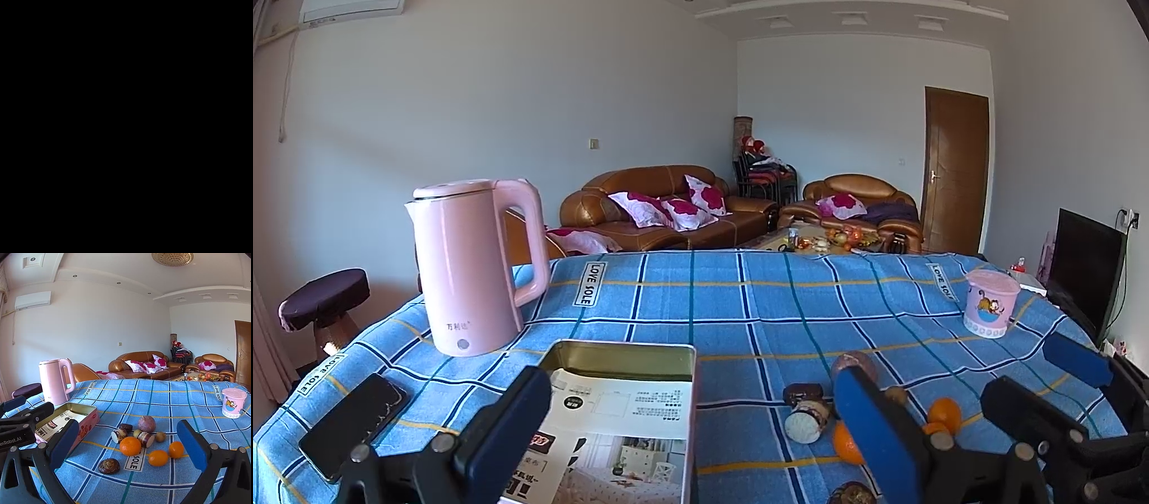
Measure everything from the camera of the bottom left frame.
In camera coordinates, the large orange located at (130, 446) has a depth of 21.5 cm.
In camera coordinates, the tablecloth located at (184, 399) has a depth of 42.9 cm.
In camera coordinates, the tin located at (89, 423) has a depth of 31.3 cm.
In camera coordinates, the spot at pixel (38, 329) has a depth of 174.1 cm.
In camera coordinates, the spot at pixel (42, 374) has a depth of 46.3 cm.
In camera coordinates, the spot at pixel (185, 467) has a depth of 16.1 cm.
